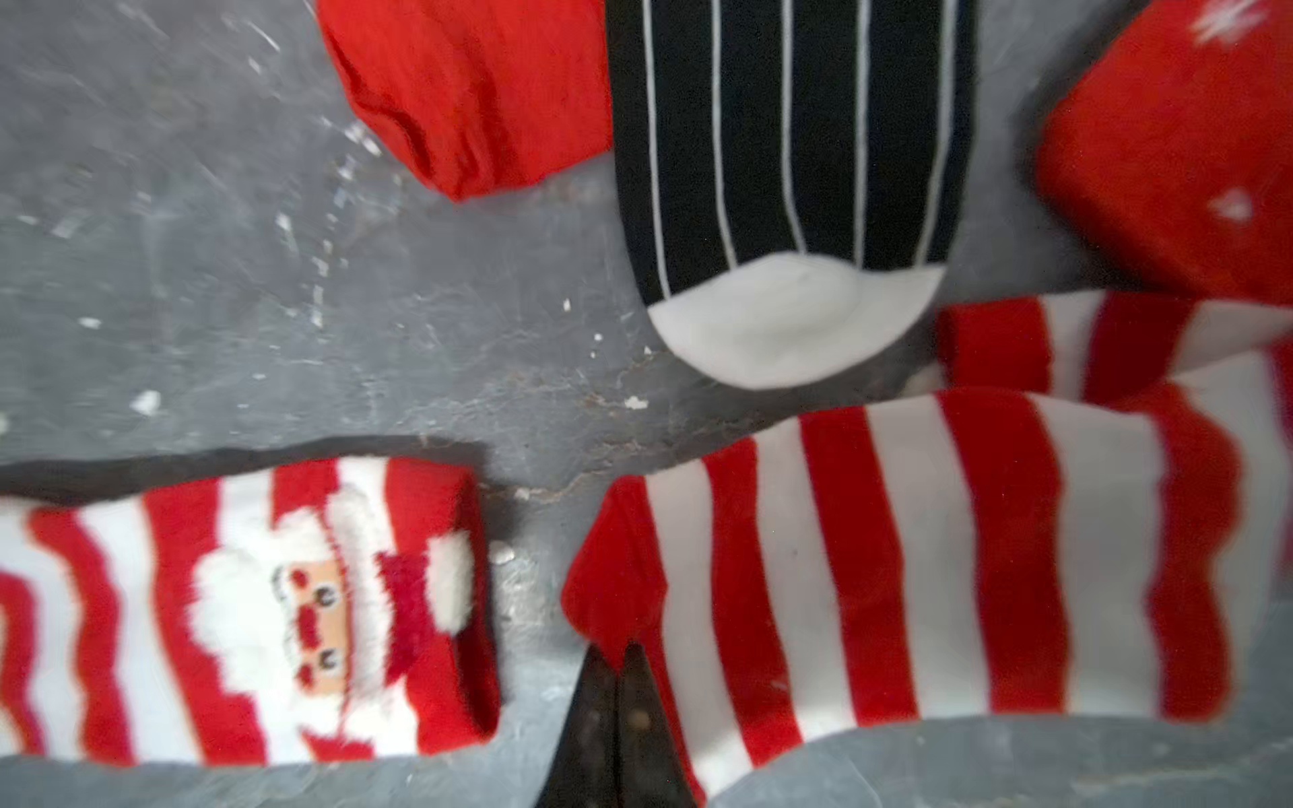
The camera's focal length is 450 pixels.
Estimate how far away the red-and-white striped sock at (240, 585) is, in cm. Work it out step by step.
Actual size: about 7.8 cm
Opposite edges: (233, 476), (252, 764)
Size in pixels = sqrt((252 - 233)^2 + (764 - 476)^2) = 289 px
Distance from the camera = focal length * actual size / size in pixels = 450 * 7.8 / 289 = 12.1 cm
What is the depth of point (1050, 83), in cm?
11.5
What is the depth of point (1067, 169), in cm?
10.7
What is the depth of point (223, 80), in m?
0.127
